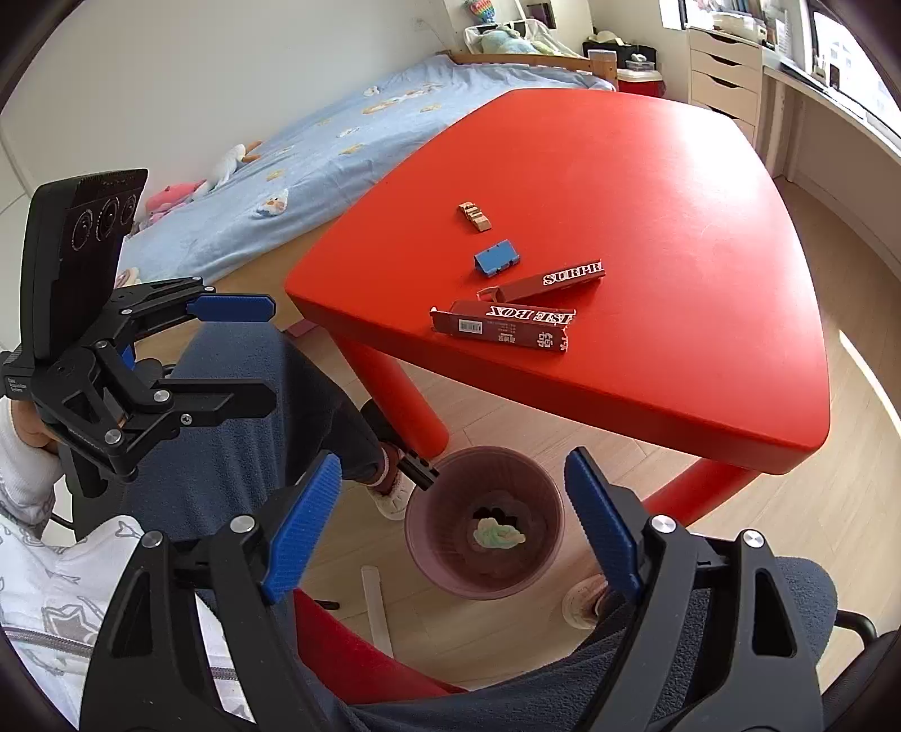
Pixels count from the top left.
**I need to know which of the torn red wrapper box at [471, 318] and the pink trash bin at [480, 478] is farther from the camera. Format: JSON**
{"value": "pink trash bin"}

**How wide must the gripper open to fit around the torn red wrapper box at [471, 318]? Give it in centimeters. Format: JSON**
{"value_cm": 2.5}

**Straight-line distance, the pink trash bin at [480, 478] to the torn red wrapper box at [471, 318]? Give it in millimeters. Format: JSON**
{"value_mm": 390}

